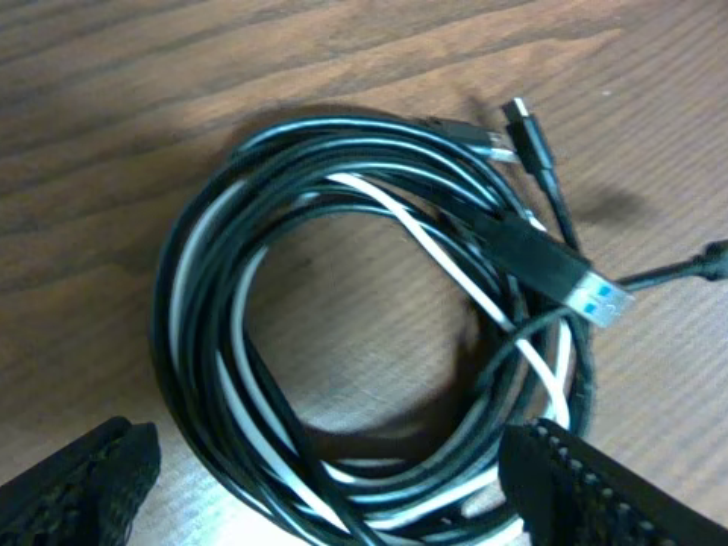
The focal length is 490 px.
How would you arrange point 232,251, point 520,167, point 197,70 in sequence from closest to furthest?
point 232,251
point 197,70
point 520,167

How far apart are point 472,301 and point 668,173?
105mm

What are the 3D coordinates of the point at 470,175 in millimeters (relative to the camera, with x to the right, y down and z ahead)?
(32, -30, 152)

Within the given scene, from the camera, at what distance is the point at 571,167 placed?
0.190 m

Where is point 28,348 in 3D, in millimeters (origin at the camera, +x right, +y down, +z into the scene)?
(-91, 20, 127)

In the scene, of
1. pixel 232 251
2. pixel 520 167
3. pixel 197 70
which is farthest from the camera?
pixel 520 167

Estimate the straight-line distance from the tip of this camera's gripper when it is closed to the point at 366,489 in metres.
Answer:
0.047

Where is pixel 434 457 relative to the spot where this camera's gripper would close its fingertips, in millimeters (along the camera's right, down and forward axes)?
(28, 21, 53)

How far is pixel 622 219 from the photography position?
19.5 centimetres

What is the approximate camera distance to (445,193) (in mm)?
151

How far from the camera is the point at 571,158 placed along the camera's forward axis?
0.626 ft

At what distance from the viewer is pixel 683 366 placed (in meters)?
0.197

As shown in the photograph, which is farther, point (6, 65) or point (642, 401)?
point (642, 401)

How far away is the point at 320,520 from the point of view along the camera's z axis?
12.8 centimetres

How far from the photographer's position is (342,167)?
0.141 metres

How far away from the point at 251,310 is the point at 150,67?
0.079 m

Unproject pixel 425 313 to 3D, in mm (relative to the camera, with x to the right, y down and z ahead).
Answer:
(20, 13, 165)

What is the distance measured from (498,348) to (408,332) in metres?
0.028

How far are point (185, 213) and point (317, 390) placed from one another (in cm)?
6.5

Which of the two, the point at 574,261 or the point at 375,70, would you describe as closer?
the point at 574,261

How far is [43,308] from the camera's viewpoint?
0.422 feet

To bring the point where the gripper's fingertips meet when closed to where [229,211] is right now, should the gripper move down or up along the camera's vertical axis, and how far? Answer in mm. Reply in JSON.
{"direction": "up", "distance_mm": 50}

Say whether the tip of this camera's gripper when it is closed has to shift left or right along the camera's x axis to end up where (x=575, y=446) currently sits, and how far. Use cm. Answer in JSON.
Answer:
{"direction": "right", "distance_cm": 4.2}

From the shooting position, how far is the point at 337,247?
0.157 meters

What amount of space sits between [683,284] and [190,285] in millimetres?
187

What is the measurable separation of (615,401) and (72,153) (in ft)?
0.653

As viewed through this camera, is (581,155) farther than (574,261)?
Yes
